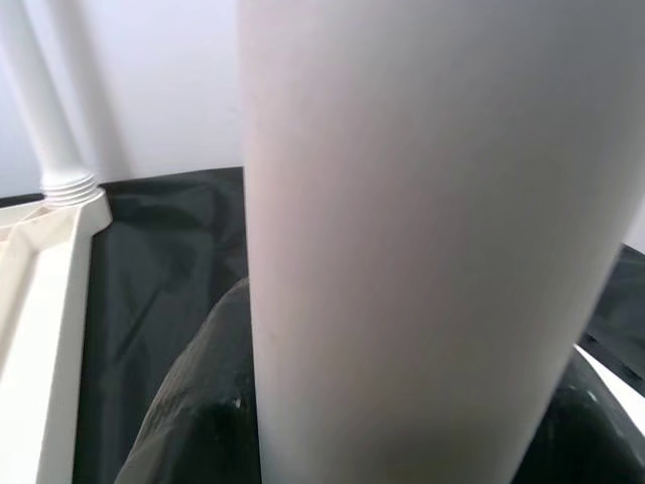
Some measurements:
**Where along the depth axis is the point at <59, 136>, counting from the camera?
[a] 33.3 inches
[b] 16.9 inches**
[b]

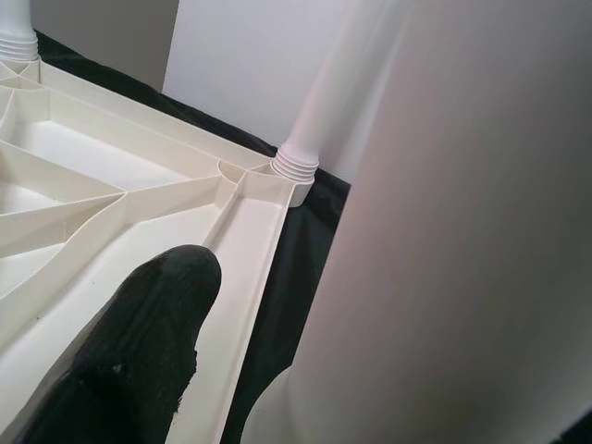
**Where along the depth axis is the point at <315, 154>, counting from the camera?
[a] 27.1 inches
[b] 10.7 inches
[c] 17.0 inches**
[c]

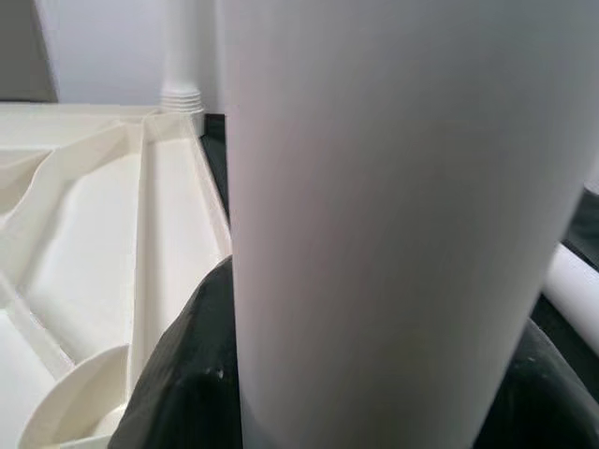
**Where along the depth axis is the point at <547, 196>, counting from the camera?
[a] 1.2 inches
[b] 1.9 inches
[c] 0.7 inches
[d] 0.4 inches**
[b]

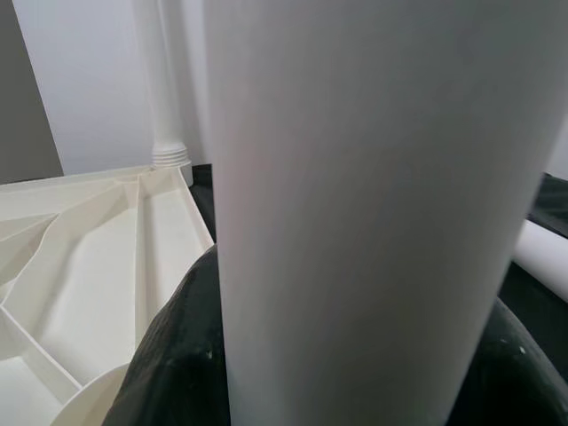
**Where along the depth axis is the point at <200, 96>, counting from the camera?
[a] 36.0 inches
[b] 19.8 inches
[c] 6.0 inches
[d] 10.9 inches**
[b]

